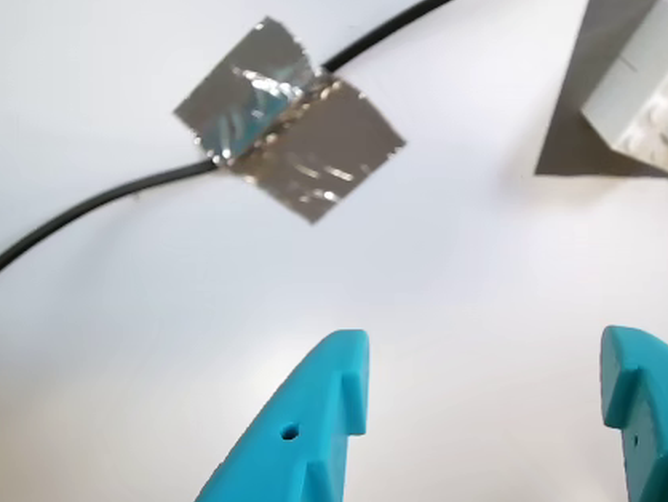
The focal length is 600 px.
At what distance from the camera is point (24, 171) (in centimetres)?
14.2

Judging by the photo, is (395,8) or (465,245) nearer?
(395,8)

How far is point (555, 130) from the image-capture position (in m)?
0.142

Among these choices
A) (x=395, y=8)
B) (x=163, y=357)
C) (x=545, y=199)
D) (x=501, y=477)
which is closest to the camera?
(x=395, y=8)

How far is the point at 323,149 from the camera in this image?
0.465ft

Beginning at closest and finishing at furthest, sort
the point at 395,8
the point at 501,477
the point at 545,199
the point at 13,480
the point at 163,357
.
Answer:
1. the point at 395,8
2. the point at 545,199
3. the point at 163,357
4. the point at 13,480
5. the point at 501,477

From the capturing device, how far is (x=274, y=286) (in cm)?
16.8

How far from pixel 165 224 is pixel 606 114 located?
0.354 feet

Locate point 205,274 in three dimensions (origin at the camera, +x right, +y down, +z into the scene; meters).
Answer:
(-0.034, 0.006, 0.163)

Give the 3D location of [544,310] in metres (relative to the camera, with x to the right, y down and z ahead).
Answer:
(0.065, 0.019, 0.181)

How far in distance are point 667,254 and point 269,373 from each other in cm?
12.5

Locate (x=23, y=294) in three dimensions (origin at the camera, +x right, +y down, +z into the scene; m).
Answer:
(-0.080, 0.011, 0.163)

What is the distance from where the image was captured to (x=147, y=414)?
0.641 ft

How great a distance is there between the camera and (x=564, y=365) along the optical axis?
0.199m

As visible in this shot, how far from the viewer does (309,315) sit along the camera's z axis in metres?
0.176

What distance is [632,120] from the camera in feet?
0.394

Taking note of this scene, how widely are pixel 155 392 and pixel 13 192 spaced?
0.245 feet

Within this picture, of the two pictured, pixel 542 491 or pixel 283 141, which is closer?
pixel 283 141

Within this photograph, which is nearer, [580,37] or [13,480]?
[580,37]

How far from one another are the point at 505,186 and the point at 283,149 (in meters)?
0.058

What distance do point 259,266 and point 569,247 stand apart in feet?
0.286

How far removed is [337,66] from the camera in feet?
0.419

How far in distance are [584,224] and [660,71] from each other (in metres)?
0.053
